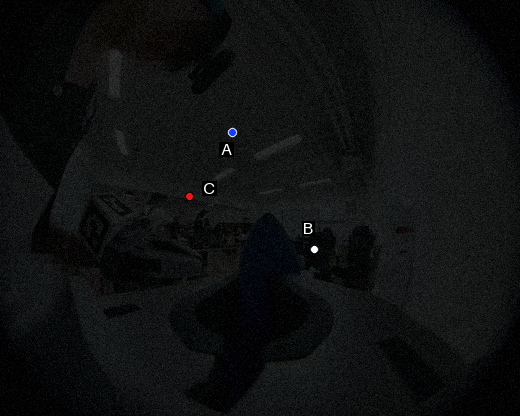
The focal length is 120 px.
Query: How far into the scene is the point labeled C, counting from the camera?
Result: About 16 feet
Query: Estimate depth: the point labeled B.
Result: About 6 feet
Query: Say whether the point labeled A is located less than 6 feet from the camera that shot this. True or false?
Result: False
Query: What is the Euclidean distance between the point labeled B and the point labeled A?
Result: About 11 feet
